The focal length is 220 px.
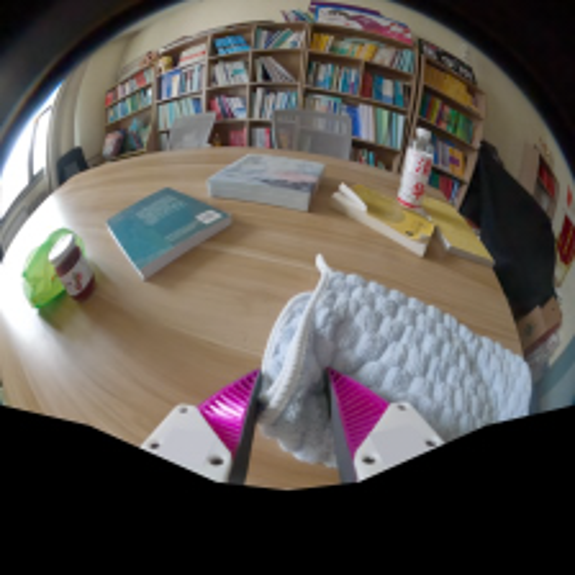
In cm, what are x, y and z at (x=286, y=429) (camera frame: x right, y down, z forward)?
(-0.1, 9.1, 12.2)

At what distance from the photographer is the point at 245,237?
33.8 centimetres

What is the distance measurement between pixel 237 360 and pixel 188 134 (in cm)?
197.1

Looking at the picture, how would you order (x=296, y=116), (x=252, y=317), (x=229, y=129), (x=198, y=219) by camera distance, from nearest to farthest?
1. (x=252, y=317)
2. (x=198, y=219)
3. (x=296, y=116)
4. (x=229, y=129)

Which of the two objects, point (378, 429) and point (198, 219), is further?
point (198, 219)

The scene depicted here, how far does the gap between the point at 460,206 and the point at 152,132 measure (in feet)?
9.41

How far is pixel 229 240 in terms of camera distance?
13.04 inches

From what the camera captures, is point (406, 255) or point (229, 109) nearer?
point (406, 255)

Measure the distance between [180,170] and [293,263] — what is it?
1.765 ft

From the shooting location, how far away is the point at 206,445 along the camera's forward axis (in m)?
0.07

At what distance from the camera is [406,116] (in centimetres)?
106.7

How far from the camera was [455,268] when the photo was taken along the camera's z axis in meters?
0.34

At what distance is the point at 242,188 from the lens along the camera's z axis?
39.9 centimetres

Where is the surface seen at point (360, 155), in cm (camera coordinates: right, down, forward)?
(55.5, -100.5, 143.5)

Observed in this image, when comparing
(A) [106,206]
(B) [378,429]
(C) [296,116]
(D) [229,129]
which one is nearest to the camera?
(B) [378,429]

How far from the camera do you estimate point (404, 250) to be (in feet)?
1.16

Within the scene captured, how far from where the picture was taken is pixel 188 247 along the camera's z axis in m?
0.31

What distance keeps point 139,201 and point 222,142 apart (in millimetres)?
1635

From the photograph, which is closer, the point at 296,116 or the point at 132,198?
the point at 132,198

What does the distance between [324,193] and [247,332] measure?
14.80 inches

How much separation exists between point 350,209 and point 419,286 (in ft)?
0.63

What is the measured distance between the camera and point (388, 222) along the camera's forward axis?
0.37 metres

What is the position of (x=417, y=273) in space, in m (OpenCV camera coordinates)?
(0.205, -0.022, 0.315)
